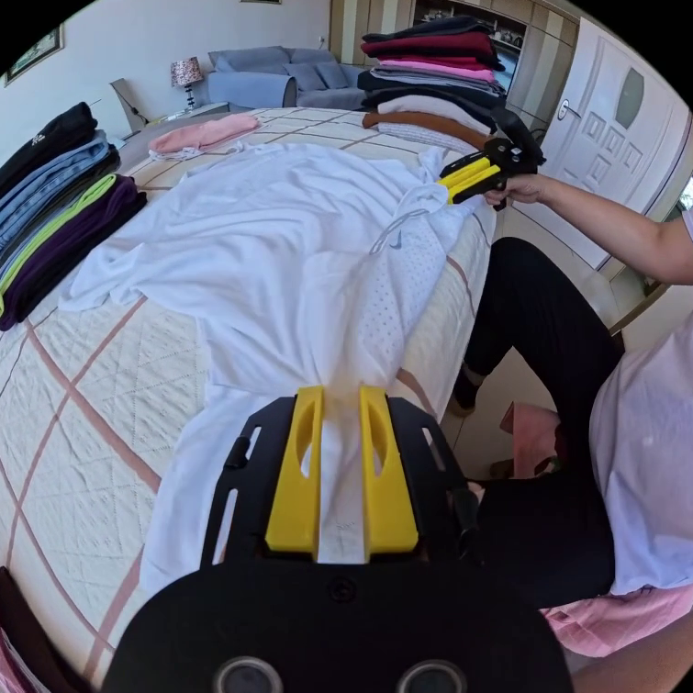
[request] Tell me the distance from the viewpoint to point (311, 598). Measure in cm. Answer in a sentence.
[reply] The camera is 3.6 cm from point (311, 598).
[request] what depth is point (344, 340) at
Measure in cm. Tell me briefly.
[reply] Close to 21.6 cm.
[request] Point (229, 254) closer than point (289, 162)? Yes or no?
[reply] Yes.
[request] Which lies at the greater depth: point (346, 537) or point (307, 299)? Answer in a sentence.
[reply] That's point (307, 299).
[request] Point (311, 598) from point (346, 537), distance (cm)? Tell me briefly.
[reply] Around 14.9 cm.
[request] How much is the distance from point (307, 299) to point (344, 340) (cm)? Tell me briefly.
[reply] Roughly 5.4 cm.
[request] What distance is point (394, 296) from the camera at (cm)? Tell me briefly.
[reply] 25.0 cm, roughly.
